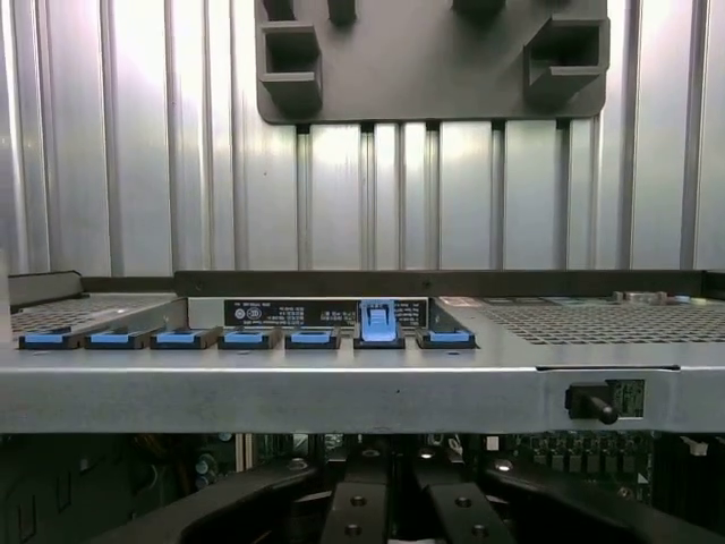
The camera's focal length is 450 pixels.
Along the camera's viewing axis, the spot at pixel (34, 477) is six inches out.
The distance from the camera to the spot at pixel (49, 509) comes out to six inches.
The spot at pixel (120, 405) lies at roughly four inches from the camera.
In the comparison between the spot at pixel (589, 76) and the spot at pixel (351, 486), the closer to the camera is the spot at pixel (351, 486).
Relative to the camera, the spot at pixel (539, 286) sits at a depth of ten inches.
